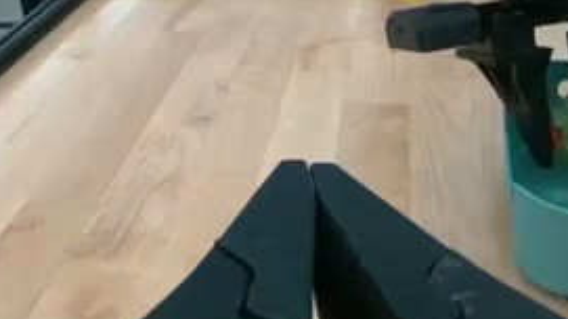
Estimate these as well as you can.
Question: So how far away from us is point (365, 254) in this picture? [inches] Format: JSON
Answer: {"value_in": 3.0}

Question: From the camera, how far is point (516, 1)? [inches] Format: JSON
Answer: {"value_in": 13.8}

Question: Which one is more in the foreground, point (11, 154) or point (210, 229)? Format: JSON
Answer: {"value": "point (210, 229)"}

